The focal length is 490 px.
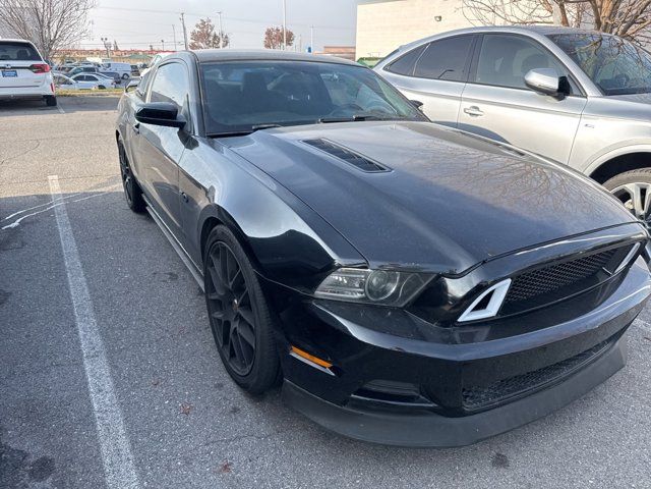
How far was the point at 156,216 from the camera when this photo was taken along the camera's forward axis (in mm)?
3936

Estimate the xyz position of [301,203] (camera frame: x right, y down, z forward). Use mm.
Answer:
(-98, -168, 2014)

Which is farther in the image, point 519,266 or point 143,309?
point 143,309

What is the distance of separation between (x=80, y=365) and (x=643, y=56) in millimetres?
5227

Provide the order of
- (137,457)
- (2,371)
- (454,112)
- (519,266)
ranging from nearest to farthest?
1. (519,266)
2. (137,457)
3. (2,371)
4. (454,112)

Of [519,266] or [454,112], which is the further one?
[454,112]

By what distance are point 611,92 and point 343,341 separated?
3484mm

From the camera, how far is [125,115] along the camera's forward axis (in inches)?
187

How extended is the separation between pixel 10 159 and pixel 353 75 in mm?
6064

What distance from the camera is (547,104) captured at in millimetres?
4070

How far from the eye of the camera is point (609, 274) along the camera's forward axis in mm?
2135

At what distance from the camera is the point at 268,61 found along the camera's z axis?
340cm

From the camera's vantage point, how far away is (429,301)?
1724 mm

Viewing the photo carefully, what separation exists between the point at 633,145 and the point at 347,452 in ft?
10.0

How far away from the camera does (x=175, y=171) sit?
3.04 metres

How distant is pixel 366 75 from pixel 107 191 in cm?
360

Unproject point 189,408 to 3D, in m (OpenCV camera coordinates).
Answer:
(-0.64, 0.77, 2.32)

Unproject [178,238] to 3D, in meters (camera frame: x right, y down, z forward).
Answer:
(-0.97, -0.04, 3.25)

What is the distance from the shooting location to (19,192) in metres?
5.65

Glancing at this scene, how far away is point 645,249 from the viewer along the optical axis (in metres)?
2.46

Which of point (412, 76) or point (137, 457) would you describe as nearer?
point (137, 457)

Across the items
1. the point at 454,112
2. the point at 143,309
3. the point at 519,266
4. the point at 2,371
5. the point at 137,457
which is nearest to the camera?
the point at 519,266

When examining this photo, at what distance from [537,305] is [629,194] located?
2.48m
